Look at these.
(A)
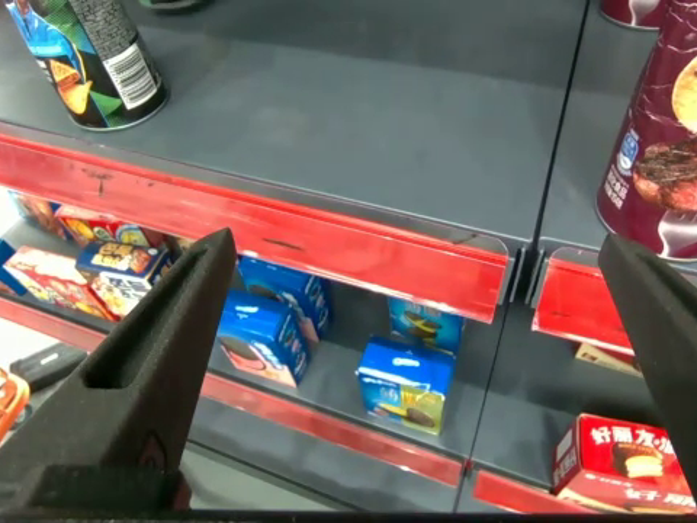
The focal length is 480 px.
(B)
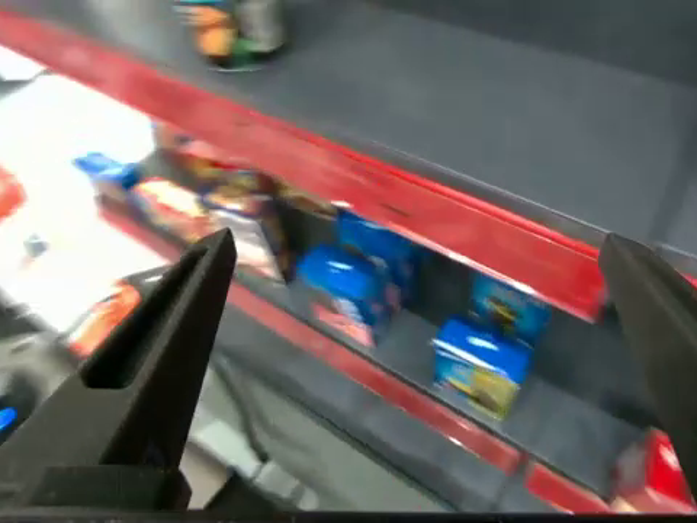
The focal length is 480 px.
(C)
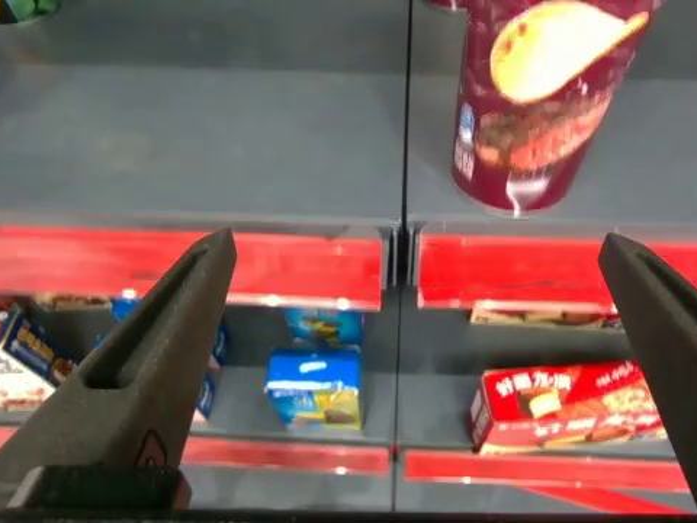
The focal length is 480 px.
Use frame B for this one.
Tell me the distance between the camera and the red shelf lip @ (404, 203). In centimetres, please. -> 28.2 cm
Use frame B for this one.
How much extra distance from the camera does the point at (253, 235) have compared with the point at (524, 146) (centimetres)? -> 35.9 cm
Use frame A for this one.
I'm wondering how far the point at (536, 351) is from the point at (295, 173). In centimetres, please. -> 44.7 cm
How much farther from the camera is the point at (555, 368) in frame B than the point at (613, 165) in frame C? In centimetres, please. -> 31.6 cm
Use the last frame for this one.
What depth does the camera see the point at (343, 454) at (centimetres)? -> 54.6 cm
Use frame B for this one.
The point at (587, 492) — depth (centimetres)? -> 49.3 cm
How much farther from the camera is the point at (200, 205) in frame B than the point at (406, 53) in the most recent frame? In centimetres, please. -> 31.3 cm
